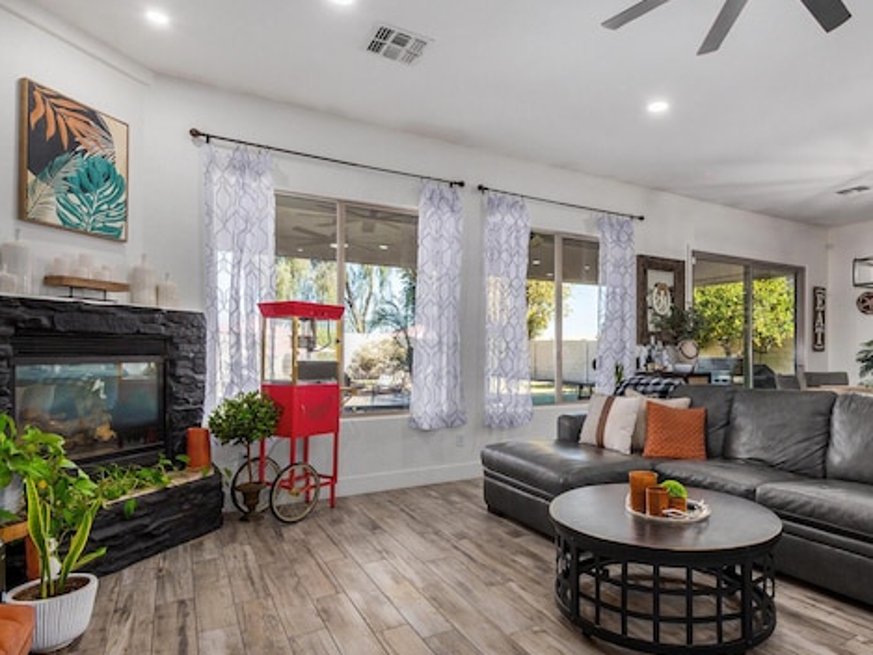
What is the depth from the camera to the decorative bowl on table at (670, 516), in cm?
237.1
